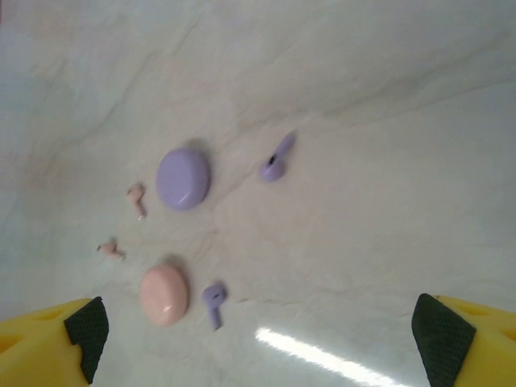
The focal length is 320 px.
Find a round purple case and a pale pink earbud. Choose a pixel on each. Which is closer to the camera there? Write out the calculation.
Round purple case: pixel (183, 171), depth ≈ 23.9 cm
Pale pink earbud: pixel (108, 249), depth ≈ 32.2 cm
Depths: 23.9 < 32.2
Answer: round purple case
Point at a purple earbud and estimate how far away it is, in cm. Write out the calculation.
Position in the image: (272, 169)
Opposite edges: (265, 180), (294, 141)
Span in the image = √((294 − 265)² + (180 − 141)²) = 49 px
True span ≈ 3.1 cm
Depth = focal length × true span / span in the image = 320 × 3.1 / 49 = 20.2 cm
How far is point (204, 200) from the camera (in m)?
0.251
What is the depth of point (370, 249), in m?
0.172
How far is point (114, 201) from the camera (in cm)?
33.5
